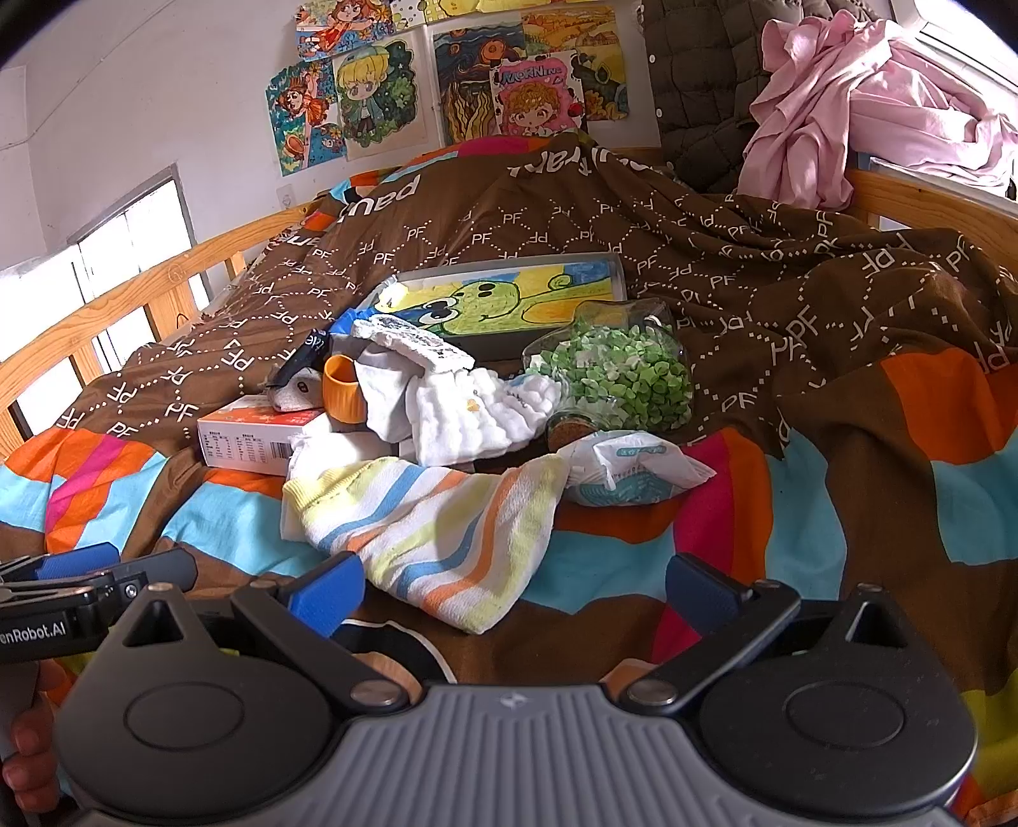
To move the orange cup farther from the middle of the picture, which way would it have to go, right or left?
left
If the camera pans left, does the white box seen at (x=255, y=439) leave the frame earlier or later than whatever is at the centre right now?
later
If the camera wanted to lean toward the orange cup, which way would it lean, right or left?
left
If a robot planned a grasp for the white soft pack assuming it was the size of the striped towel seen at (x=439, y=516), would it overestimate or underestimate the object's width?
overestimate
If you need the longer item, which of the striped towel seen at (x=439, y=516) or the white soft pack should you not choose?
the white soft pack
